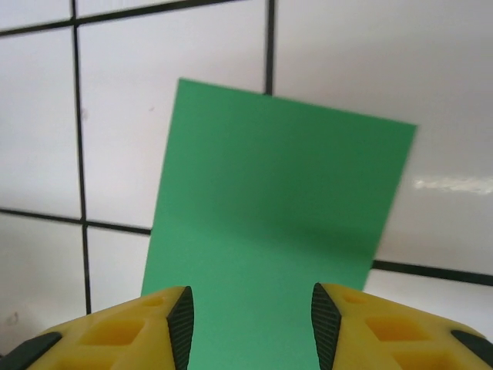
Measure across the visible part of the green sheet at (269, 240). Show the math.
True size ≈ 9.5 cm
Edge pixels: (155, 218), (371, 261)
Size in pixels = √((371 − 155)² + (261 − 218)²) = 220 px
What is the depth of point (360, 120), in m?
0.108
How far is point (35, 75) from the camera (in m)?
0.161
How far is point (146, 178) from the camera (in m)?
0.143
